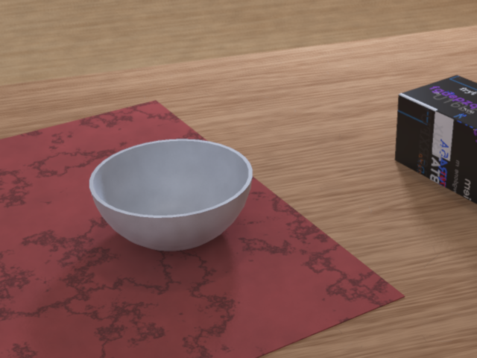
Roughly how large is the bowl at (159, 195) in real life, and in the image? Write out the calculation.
True size ≈ 12.0 cm
Edges: (93, 198), (249, 191)
Apparent size = √((249 - 93)² + (198 - 191)²) = 156 px
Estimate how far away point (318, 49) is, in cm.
107.2
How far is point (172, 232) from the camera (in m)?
0.637
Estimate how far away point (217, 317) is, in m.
0.607
